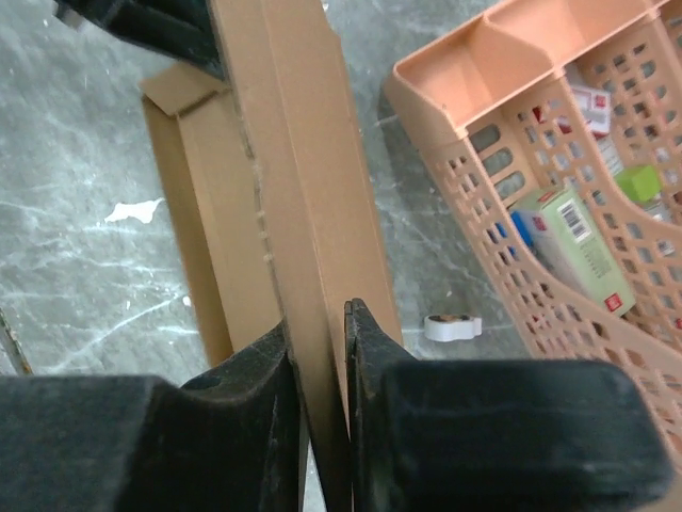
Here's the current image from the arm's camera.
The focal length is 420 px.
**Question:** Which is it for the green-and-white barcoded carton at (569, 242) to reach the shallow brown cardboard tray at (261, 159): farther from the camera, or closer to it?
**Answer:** closer

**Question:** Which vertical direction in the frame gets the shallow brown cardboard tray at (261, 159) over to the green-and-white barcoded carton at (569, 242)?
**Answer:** down

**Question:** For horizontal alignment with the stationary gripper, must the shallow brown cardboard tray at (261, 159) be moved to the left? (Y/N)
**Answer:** N

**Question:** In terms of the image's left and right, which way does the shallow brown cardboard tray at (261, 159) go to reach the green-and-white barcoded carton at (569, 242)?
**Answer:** right

